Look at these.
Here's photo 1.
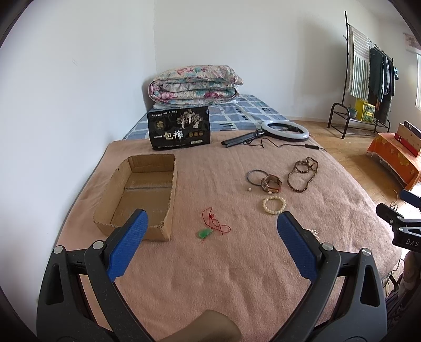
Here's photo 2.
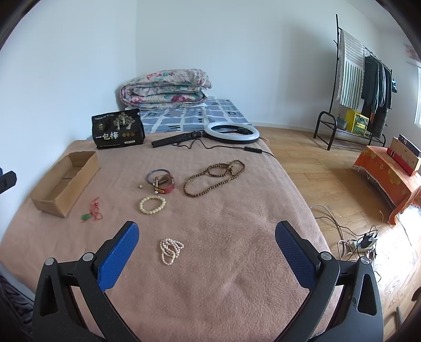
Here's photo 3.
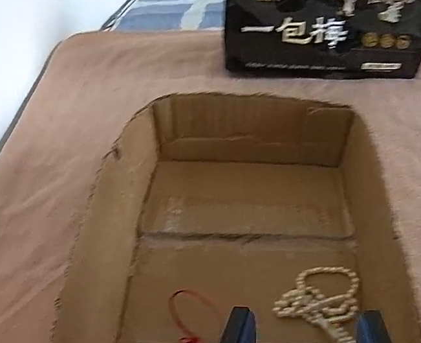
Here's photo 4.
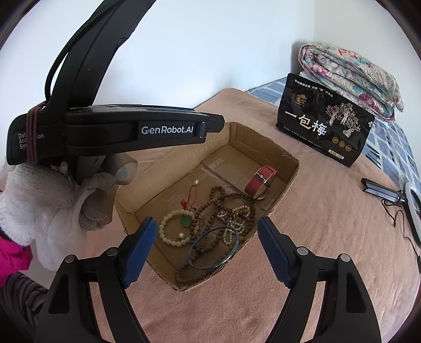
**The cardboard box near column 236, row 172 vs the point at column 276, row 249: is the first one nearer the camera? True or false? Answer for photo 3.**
False

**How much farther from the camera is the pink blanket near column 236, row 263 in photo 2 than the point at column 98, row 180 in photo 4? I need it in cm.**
16.3 centimetres

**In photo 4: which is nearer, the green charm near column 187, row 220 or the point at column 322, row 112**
The green charm near column 187, row 220

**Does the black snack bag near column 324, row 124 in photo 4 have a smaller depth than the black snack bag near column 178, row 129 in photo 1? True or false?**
True

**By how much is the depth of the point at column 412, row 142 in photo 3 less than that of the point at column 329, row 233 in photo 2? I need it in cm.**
27.1 centimetres

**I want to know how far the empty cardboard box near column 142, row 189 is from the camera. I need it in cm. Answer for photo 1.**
43.0 centimetres

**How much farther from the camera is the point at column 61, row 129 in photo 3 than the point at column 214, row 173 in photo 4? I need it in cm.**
9.5 centimetres

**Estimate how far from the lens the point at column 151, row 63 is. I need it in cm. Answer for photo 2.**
134.8 centimetres

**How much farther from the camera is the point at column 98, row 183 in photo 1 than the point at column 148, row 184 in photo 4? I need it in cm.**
19.7 centimetres

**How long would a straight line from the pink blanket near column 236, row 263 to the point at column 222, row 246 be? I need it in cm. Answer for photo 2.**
4.4 centimetres

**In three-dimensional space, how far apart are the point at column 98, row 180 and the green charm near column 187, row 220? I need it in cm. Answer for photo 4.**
16.7 centimetres

